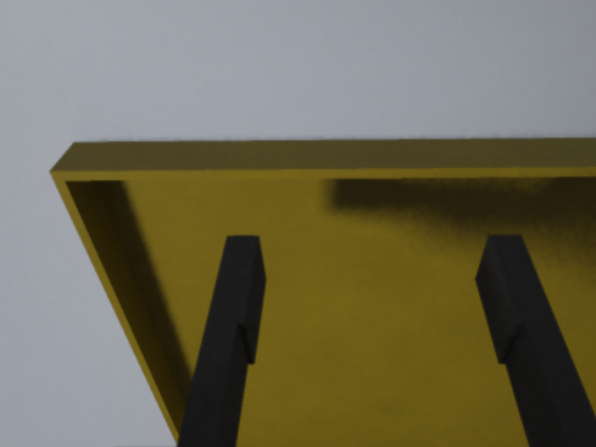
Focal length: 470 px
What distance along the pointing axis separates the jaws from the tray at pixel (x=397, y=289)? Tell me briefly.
The tray at pixel (x=397, y=289) is 3.3 centimeters ahead.

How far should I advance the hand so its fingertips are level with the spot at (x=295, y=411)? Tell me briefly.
Estimated 2.6 centimeters.

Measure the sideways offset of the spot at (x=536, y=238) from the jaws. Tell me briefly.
Roughly 6.7 centimeters to the right.

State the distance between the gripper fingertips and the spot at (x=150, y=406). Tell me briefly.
19.4 centimeters, roughly.

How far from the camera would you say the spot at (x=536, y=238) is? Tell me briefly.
About 18.1 centimeters from the camera.

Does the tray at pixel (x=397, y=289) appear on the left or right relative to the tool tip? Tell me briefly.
My answer: right.

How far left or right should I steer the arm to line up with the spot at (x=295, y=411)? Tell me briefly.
It's 3.2 centimeters to the left.

